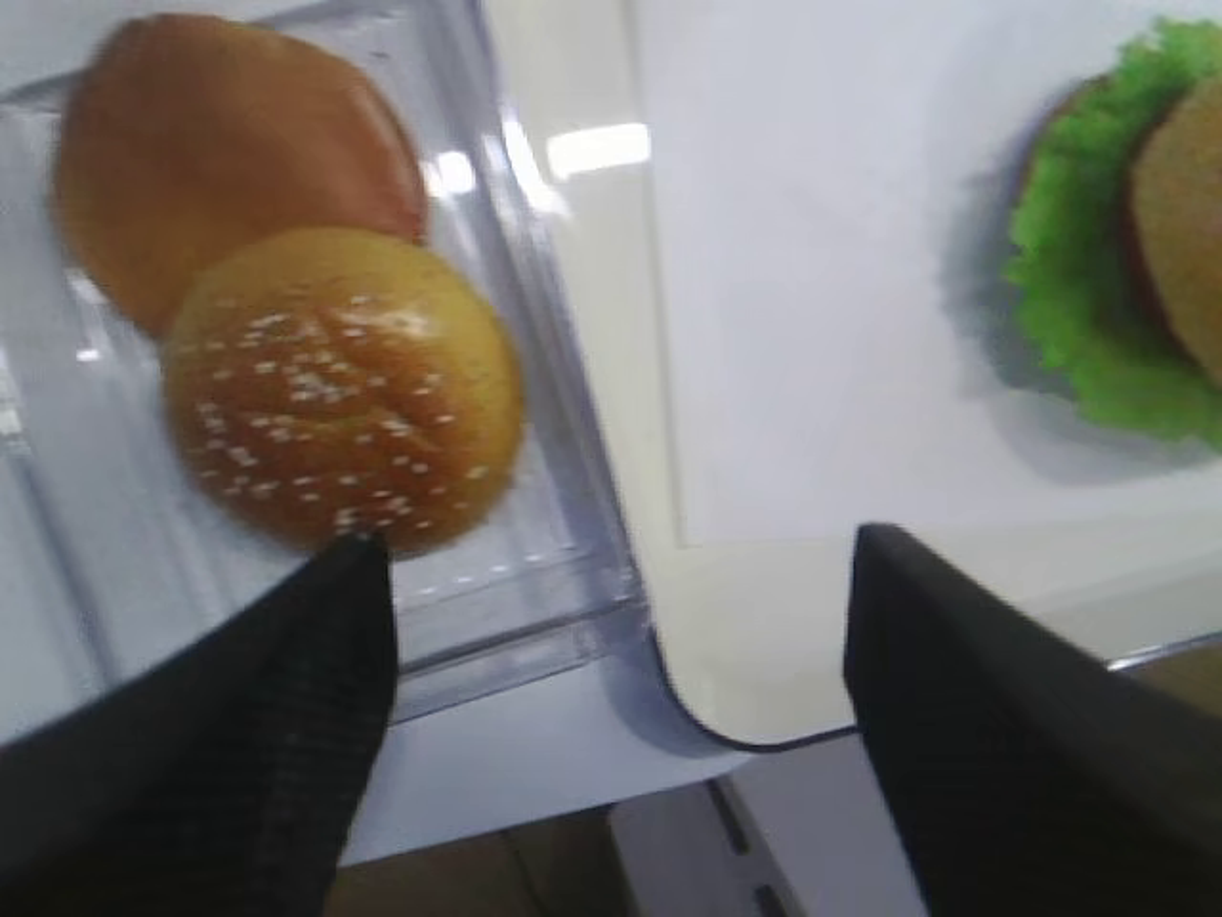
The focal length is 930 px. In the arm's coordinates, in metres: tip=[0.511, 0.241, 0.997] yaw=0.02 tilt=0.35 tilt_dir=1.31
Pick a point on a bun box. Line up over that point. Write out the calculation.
Bun box: pixel (547, 554)
Where the gripper would land: (560, 486)
Gap right in the picture ~ -0.004 m
Gap up in the picture ~ -0.021 m
Picture right, in the arm's axes = (cos(yaw), sin(yaw)) = (cos(0.02), sin(0.02)) = (1.000, 0.020)
Picture up, in the arm's axes = (-sin(yaw), cos(yaw)) = (-0.020, 1.000)
Move = gap right * picture right + gap up * picture up = -0.004 * (1.000, 0.020) + (-0.021) * (-0.020, 1.000) = (-0.004, -0.021) m
Target = tip + move = (0.511, 0.241) + (-0.004, -0.021) = (0.507, 0.220) m
Length of the move = sqrt((-0.004)**2 + (-0.021)**2) = 0.021 m
Lined up before the move (within 0.02 m)? 0.021 >= 0.02, so no
